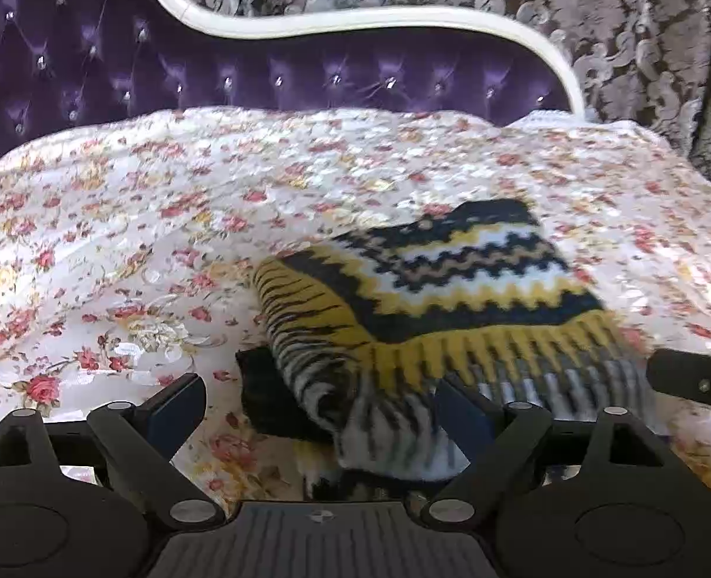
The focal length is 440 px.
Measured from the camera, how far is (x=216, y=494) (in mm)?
170

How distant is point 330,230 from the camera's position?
0.37m

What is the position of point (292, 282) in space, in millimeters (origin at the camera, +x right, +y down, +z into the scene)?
(-34, -4, 240)

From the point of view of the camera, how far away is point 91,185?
429 mm

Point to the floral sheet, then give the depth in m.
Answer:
(120, 242), 0.353 m

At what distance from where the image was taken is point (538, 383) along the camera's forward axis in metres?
0.18

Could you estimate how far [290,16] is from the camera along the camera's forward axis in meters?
0.65

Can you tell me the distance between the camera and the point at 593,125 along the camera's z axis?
27.80 inches

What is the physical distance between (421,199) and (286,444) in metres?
0.30

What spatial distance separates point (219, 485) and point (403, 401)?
90 mm

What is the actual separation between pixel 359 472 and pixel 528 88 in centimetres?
76.2

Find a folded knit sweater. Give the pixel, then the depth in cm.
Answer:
[444,295], 23.8 cm

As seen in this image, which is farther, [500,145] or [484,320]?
[500,145]

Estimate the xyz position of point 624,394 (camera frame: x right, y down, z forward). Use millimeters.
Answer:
(130, 50, 177)

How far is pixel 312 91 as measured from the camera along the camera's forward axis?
0.69 metres

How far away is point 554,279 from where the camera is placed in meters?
0.25

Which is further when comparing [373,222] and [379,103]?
[379,103]

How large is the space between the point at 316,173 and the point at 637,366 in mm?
371

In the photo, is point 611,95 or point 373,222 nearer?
point 373,222

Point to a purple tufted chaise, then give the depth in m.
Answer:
(150, 59), 0.628 m
